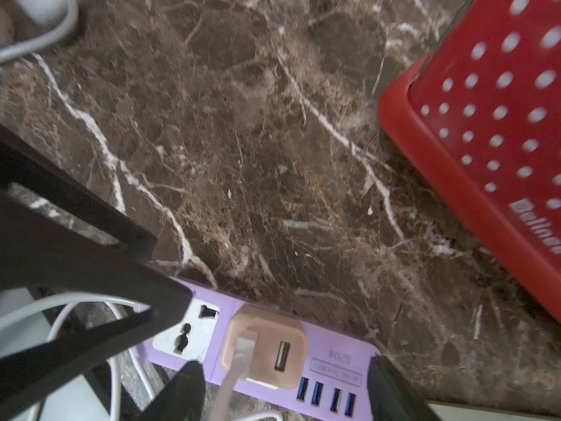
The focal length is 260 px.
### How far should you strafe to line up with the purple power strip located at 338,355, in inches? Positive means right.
1.3

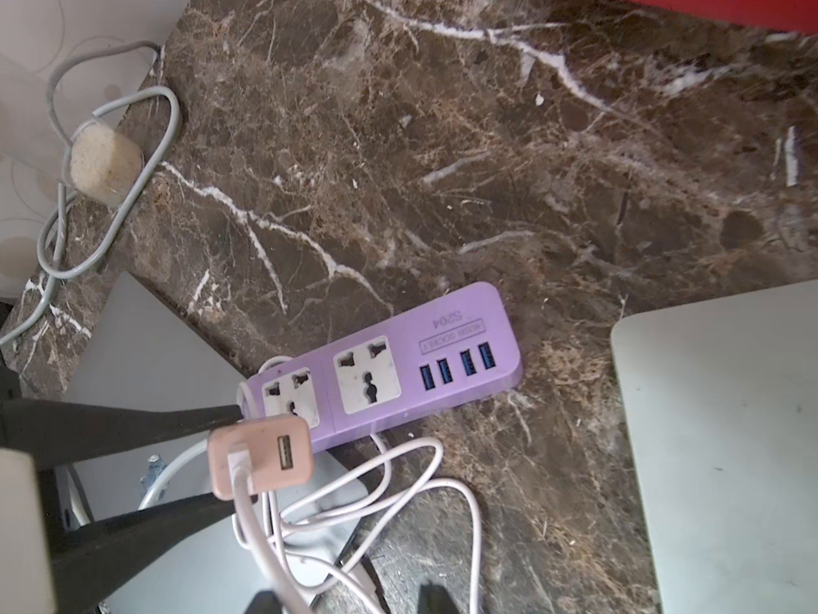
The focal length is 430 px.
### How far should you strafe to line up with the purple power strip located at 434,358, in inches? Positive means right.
1.7

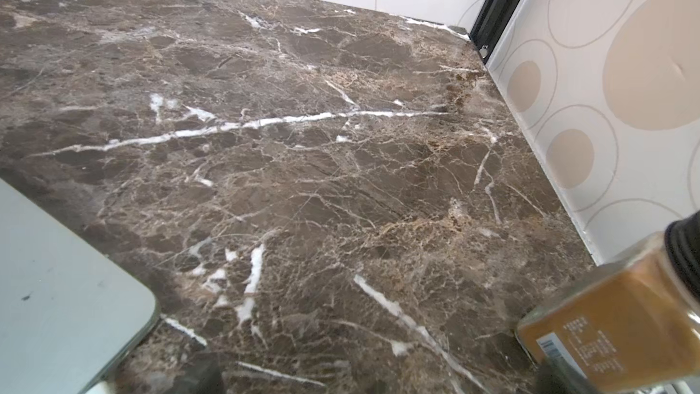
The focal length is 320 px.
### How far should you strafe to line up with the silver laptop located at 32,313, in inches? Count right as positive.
-5.4

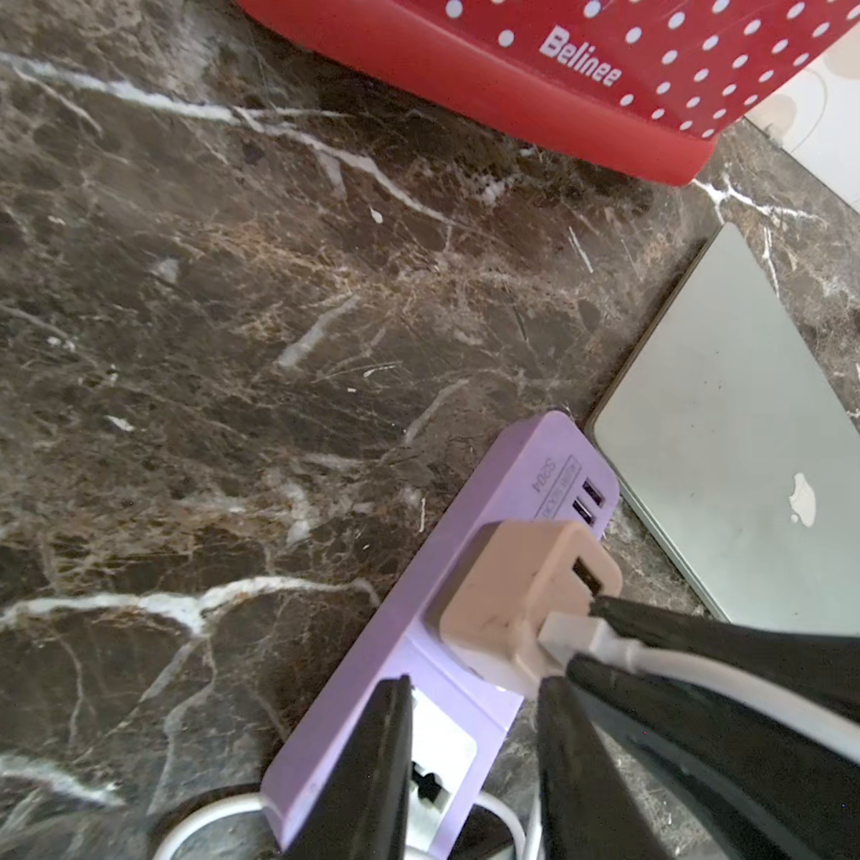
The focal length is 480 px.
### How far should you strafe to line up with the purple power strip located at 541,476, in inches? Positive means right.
1.1

